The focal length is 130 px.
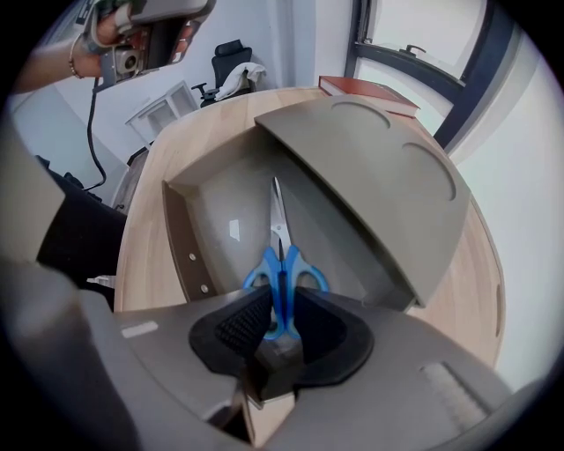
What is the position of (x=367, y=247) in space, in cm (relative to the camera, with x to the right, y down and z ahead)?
(7.7, 2.4, 11.4)

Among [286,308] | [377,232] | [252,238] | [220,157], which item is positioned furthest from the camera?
[220,157]

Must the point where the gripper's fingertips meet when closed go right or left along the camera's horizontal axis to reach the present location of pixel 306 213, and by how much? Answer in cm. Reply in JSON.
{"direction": "right", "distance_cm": 2.8}

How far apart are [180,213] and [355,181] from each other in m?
0.18

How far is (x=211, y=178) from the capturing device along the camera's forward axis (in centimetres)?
15.9

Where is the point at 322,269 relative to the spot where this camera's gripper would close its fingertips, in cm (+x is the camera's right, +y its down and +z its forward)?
(4.0, -1.2, 0.5)

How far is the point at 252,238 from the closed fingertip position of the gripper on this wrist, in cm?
5.1

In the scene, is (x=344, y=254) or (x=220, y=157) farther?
(x=220, y=157)

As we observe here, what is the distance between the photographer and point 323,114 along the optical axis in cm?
13.2

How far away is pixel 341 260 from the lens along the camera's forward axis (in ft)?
0.37

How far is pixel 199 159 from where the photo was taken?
0.14m

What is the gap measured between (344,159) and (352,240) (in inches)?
2.93

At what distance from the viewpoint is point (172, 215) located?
11.1 cm

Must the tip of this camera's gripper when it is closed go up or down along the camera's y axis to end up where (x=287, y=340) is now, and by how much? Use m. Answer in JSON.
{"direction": "down", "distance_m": 0.058}

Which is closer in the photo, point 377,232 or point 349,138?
point 377,232

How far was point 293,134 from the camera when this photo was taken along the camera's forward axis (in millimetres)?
118

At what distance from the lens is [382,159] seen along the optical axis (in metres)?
0.10

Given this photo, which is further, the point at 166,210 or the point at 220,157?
the point at 220,157

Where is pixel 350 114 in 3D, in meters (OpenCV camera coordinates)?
(0.083, -0.141, 0.133)

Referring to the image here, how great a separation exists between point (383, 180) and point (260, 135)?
151mm

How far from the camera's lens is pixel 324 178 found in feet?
0.32

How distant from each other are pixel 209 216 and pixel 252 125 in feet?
0.61

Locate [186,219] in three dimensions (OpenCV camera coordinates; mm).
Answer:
(-115, -4, 133)

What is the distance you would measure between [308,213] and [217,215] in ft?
0.33

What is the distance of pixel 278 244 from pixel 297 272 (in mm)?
31

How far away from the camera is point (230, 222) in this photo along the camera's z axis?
136 mm

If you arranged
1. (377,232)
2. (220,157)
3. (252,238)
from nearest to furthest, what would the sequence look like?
(377,232) → (252,238) → (220,157)
